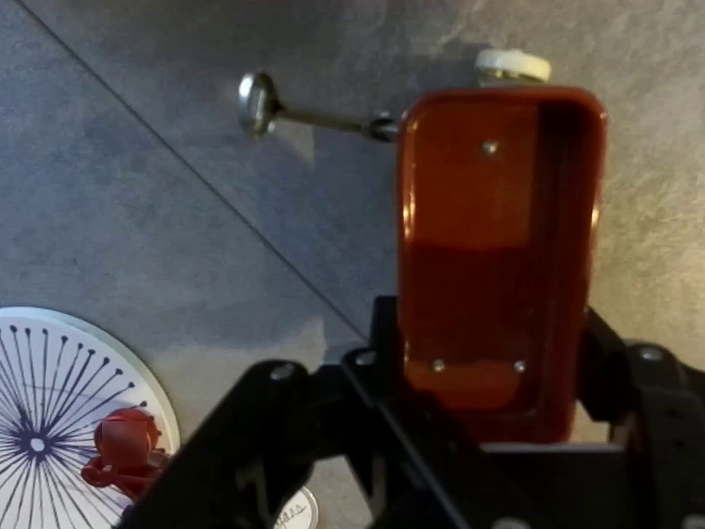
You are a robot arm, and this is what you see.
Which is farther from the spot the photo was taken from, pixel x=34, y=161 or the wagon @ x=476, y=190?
pixel x=34, y=161
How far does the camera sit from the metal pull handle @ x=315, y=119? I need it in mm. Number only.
176
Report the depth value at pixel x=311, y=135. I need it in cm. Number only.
17.7
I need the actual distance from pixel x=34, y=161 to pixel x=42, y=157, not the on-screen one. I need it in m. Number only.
0.003
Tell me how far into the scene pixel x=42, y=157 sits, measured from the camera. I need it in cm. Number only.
19.0
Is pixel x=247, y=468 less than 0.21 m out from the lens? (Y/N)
Y
